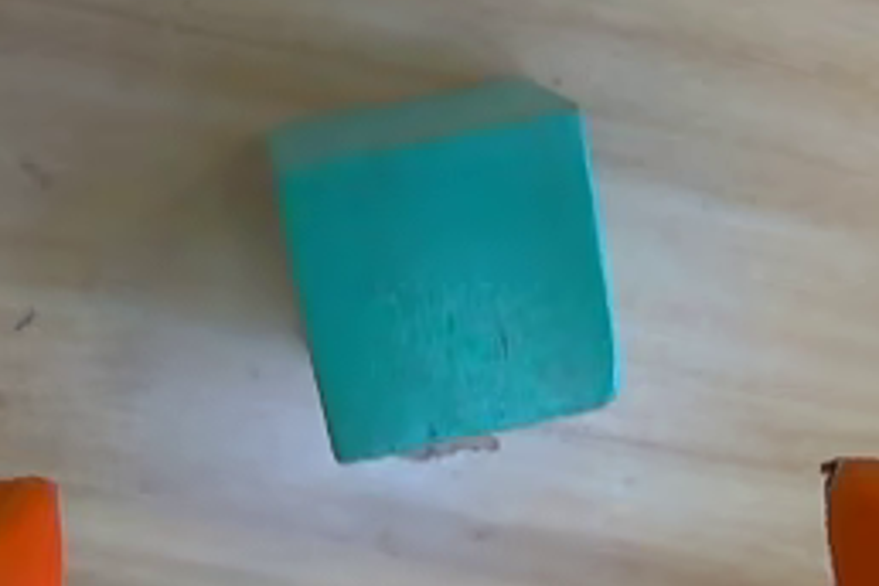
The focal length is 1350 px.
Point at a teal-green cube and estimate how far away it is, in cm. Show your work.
Pixel: (441, 216)
Opposite edges: (300, 297), (601, 237)
Size in pixels = √((601 - 300)² + (297 - 237)²) = 307 px
True size ≈ 4.0 cm
Distance from the camera = focal length · true size / size in pixels = 1350 · 4.0 / 307 = 17.6 cm
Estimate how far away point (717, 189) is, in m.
0.215
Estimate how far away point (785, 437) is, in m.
0.232
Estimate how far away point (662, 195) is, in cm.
21.5
